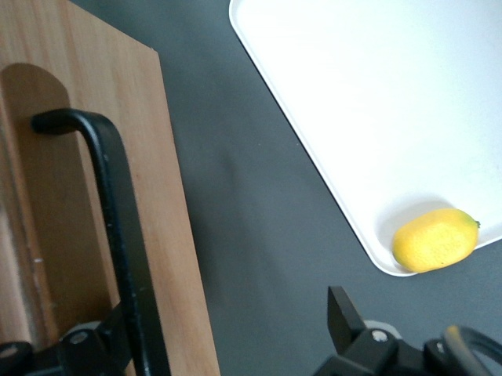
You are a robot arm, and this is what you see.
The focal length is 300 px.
With the gripper opened to 4 centimeters, will the yellow lemon fit between the fingers? -> nope
